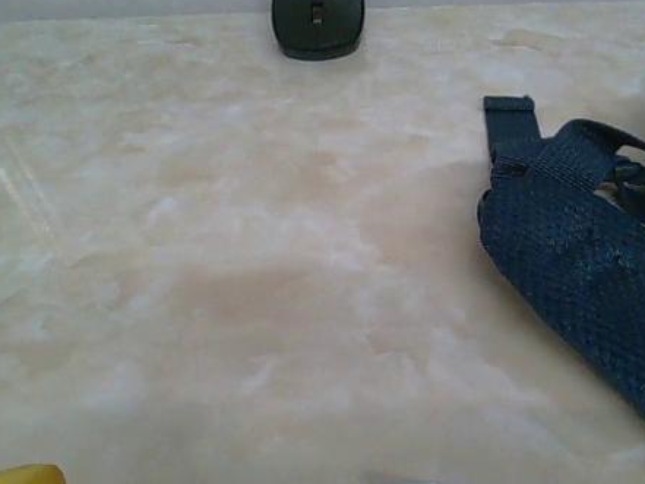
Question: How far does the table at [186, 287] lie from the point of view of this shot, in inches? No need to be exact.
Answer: 9

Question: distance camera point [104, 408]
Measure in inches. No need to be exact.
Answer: 7

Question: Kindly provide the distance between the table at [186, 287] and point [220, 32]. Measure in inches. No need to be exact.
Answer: 9

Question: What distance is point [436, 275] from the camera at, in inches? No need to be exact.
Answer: 9

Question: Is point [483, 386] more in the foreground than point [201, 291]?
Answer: Yes

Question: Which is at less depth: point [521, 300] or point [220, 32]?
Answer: point [521, 300]

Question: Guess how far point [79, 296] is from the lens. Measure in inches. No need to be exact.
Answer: 9

